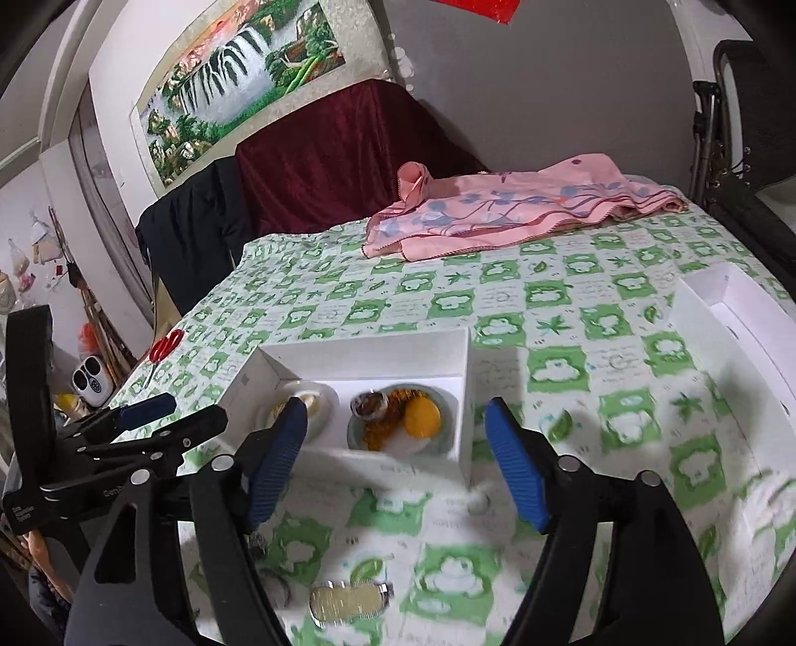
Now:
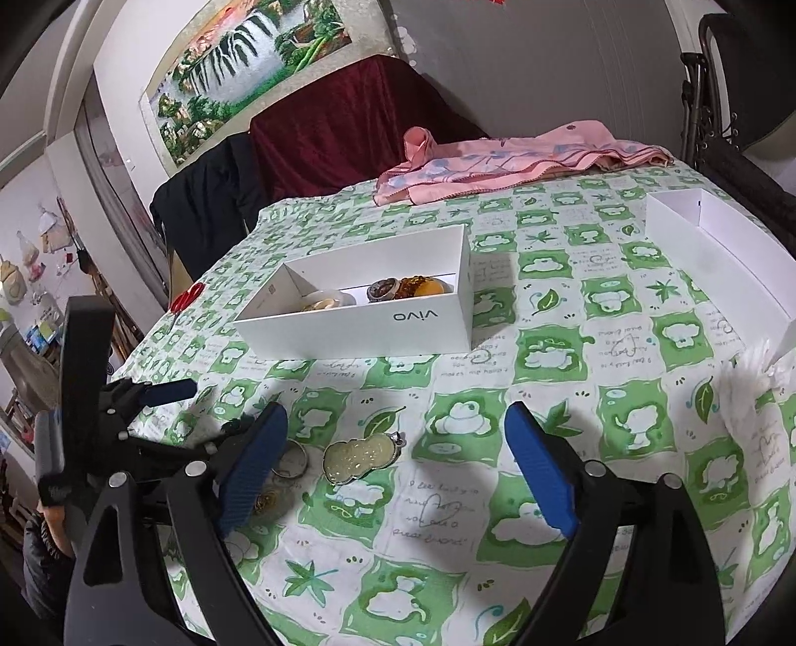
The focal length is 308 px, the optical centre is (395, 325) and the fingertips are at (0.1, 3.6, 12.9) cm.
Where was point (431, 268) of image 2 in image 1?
[426, 368]
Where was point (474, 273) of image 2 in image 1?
[476, 379]
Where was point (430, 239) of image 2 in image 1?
[426, 341]
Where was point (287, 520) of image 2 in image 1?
out of view
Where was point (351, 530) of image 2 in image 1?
out of view
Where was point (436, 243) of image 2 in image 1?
[433, 345]
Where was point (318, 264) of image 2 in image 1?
[297, 352]
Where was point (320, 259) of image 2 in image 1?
[299, 348]
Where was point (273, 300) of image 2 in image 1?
[248, 390]
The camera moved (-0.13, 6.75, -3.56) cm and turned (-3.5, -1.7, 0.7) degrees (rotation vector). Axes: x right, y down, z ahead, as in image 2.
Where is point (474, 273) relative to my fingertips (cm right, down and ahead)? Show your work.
Match in image 1: (476, 379)
Lens distortion: small
With the camera's turn undone = (476, 379) rotated by (3.5, 1.7, -0.7) degrees = (486, 359)
Disparity in y = 359 - 273 = 86 px
Pixels from centre = 359 - 325 = 34 px
Depth = (focal length · move down - pixels from centre · move ahead) / disparity = (308 · 6.75 - 34 · (-3.56)) / 86 = (2079 - (-121.04)) / 86 = 2200.04 / 86 = 25.6 cm
Right of the camera ≈ 6.8 cm
Down from the camera ≈ -4.5 cm
From the fingertips = (right, down, depth) - fingertips = (6.8, -4.5, 25.6) - (0.1, 3.6, 12.9) = (6.7, -8.1, 12.7) cm
Between the fingers? no
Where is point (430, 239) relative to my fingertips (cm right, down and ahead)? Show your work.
Match in image 1: (426, 341)
Lens distortion: small
With the camera's turn undone = (426, 341) rotated by (3.5, 1.7, -0.7) degrees = (435, 322)
Disparity in y = 322 - 239 = 83 px
Pixels from centre = 322 - 325 = -3 px
Depth = (focal length · move down - pixels from centre · move ahead) / disparity = (308 · 6.75 - (-3) · (-3.56)) / 83 = (2079 - 10.68) / 83 = 2068.32 / 83 = 24.9 cm
Right of the camera ≈ 2.9 cm
Down from the camera ≈ -7.2 cm
From the fingertips = (right, down, depth) - fingertips = (2.9, -7.2, 24.9) - (0.1, 3.6, 12.9) = (2.8, -10.8, 12.0) cm
Between the fingers? no
